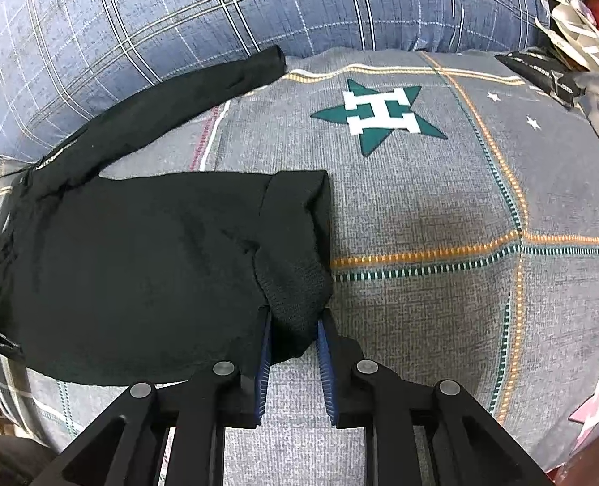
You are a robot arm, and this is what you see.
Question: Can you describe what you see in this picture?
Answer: A two-fingered gripper is at a piece of black clothing lying on a grey, denim-look cover with orange and green stitching and a star design.

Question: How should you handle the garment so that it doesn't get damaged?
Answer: Grip gently and lift slowly

Question: What depth would a depth sensor at the camera report for point x=67, y=247 (m)? No need to be exact.
Answer: 0.21 meters.

Question: How far does the camera sit from the point located at x=292, y=289 (m)? No need to be exact.
Answer: 0.13 meters.

Question: With point x=94, y=399 as zero, what's the depth of point x=82, y=169 (m)? No need to be exact.
Answer: 0.08 meters.

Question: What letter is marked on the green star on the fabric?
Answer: The letter H

